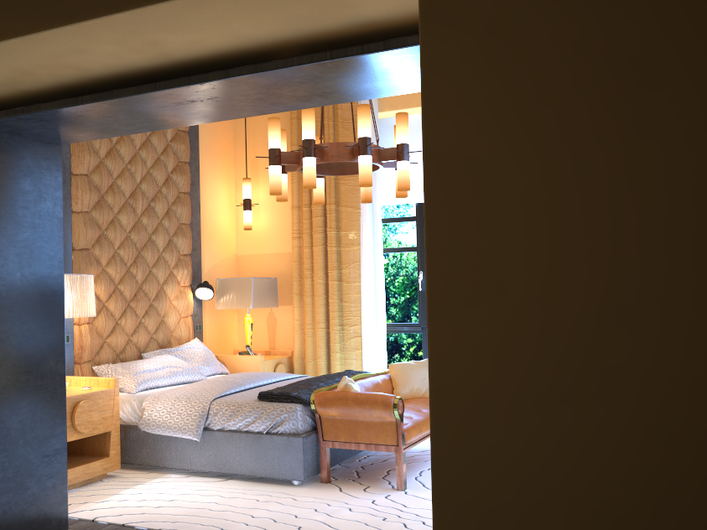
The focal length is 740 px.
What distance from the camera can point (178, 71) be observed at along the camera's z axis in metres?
3.10

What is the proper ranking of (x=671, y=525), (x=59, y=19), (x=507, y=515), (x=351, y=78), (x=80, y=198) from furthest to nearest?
(x=80, y=198)
(x=351, y=78)
(x=59, y=19)
(x=507, y=515)
(x=671, y=525)

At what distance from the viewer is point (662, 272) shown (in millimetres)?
1765

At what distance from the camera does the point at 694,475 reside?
5.66 ft

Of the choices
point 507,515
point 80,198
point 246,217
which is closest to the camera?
point 507,515

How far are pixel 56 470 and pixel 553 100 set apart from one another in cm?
328

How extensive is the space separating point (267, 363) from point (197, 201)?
172cm

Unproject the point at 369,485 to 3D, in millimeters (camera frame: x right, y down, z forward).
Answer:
(102, 1424, 4771)

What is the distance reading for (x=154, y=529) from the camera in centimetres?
394

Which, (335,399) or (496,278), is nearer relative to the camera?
(496,278)

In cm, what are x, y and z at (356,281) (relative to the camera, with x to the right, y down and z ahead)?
(2, 16, 715)

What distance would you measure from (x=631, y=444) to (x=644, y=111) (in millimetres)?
785

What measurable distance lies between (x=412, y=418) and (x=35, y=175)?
2.88 meters

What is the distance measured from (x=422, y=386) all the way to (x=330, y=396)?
4.18ft

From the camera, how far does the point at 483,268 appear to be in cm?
194

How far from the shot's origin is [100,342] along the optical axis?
19.2 feet

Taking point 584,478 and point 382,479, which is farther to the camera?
point 382,479

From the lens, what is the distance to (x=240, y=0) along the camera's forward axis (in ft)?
7.83

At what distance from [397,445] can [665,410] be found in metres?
3.06

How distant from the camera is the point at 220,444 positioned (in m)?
5.00

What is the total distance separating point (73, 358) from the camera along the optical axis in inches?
222

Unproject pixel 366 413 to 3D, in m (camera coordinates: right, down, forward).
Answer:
(0.08, 0.95, 4.71)

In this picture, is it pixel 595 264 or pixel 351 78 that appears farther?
pixel 351 78
